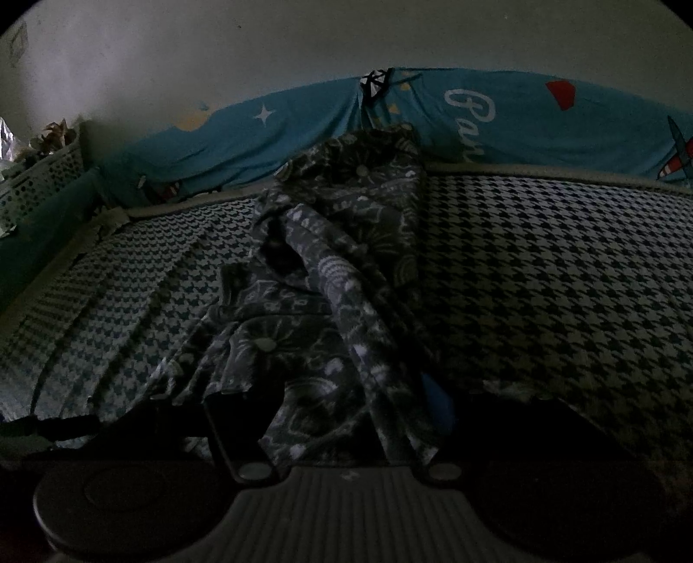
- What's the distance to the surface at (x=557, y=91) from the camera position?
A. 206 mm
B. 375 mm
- B.
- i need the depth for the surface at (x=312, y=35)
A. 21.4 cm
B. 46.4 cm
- B.
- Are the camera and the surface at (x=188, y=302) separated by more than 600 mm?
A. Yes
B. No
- B.
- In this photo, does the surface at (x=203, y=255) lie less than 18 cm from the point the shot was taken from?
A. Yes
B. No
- B.
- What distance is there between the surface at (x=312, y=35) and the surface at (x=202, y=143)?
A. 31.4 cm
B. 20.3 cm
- A.
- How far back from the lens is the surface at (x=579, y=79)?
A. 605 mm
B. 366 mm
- B.
